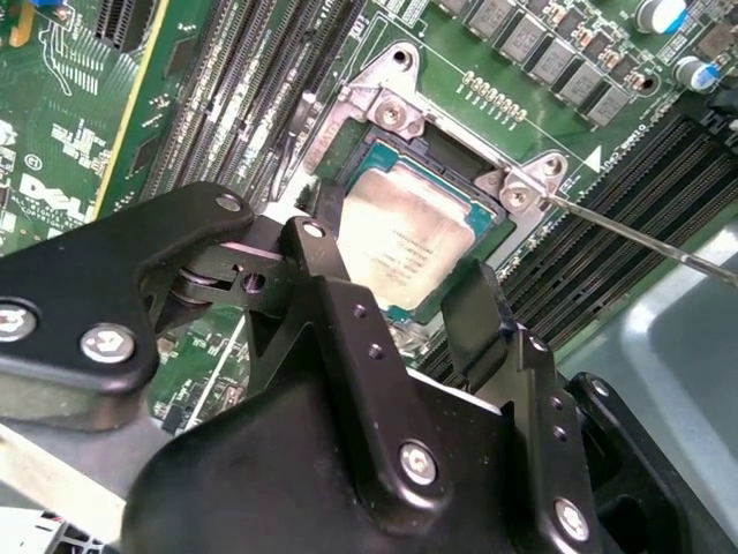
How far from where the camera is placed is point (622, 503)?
9.2 cm

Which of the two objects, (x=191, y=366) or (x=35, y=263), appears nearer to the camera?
(x=35, y=263)

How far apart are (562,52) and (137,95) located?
104 millimetres

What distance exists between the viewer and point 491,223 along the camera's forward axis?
0.15m

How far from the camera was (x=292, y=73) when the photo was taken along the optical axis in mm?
127

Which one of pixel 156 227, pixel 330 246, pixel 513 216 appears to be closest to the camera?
pixel 156 227

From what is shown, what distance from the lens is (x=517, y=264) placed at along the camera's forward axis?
16.0 cm

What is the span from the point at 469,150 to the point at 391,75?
3.2 centimetres

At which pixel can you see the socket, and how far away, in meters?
(392,114), 0.129 meters

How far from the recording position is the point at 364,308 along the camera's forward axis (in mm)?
87

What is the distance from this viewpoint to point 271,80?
127mm

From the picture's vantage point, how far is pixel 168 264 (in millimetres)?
82

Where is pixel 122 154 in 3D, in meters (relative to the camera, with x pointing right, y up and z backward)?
(-0.060, 0.030, -0.112)

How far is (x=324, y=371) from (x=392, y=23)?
9.4 centimetres

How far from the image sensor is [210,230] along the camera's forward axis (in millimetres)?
92

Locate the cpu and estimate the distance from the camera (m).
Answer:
[408,248], 0.148 m

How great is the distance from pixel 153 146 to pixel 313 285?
2.97 inches

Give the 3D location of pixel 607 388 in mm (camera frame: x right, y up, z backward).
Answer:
(61, -29, -116)

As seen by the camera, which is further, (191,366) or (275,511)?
(191,366)
